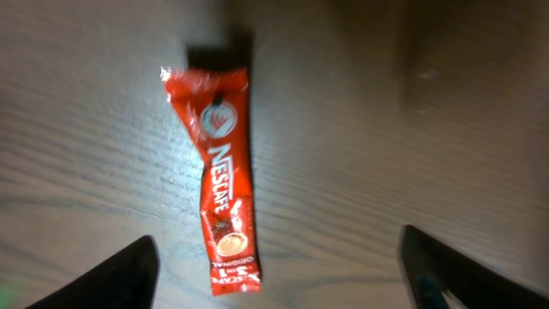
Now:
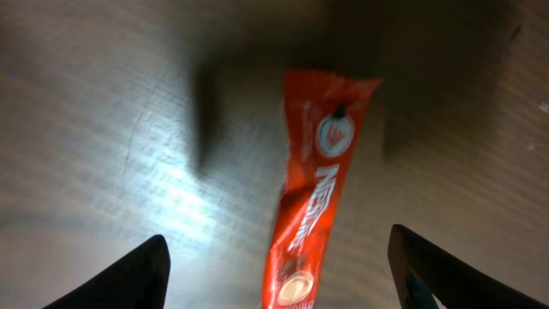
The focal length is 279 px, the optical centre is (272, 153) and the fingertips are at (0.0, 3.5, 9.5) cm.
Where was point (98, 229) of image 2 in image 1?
[72, 204]
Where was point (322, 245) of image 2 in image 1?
[248, 206]
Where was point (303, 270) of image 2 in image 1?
[236, 228]
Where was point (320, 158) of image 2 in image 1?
[210, 139]
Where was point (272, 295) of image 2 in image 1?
[215, 249]
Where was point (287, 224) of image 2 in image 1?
[207, 191]
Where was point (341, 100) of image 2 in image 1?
[217, 88]
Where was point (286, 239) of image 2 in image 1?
[211, 204]
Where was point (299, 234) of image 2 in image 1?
[218, 199]
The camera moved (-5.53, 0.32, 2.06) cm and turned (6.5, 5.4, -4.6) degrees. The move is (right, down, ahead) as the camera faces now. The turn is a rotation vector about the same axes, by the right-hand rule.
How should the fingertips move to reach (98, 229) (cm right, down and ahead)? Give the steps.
In image 1: (72, 204)
Lens distortion: small
With the camera's turn undone = (72, 204) rotated by (-6.5, -5.4, 4.6) degrees = (18, 224)
Parallax in x = 18 - 98 = -80 px
Pixels from centre = 18 - 272 = -254 px
Depth = (focal length · move right - pixels from centre · move ahead) / parallax = (279 · (-5.53) - (-254) · 2.06) / (-80) = (-1542.87 - (-523.24)) / (-80) = -1019.63 / (-80) = 12.7 cm
Right of the camera = (x - centre x) · depth / focal length = (98 - 272) · 12.7 / 279 = -7.9 cm
Down from the camera = (y - centre y) · depth / focal length = (229 - 153) · 12.7 / 279 = 3.5 cm
Offset = (right, down, depth) - fingertips = (-7.9, 3.5, 12.7) - (0.0, 3.5, 9.5) = (-7.9, 0.0, 3.2) cm
Would the fingertips close on that exact spot? no
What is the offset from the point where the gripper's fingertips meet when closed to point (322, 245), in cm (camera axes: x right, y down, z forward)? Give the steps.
In image 1: (248, 206)
Lens distortion: small
With the camera's turn undone = (248, 206) rotated by (-6.5, -5.4, 4.6) degrees = (214, 237)
Parallax in x = 214 - 322 = -108 px
Pixels from centre = 214 - 272 = -58 px
Depth = (focal length · move right - pixels from centre · move ahead) / parallax = (279 · (-5.53) - (-58) · 2.06) / (-108) = (-1542.87 - (-119.48)) / (-108) = -1423.39 / (-108) = 13.2 cm
Right of the camera = (x - centre x) · depth / focal length = (322 - 272) · 13.2 / 279 = 2.4 cm
Down from the camera = (y - centre y) · depth / focal length = (245 - 153) · 13.2 / 279 = 4.4 cm
Offset = (right, down, depth) - fingertips = (2.4, 4.4, 13.2) - (0.0, 3.5, 9.5) = (2.4, 0.9, 3.7) cm
Would the fingertips close on that exact spot? no
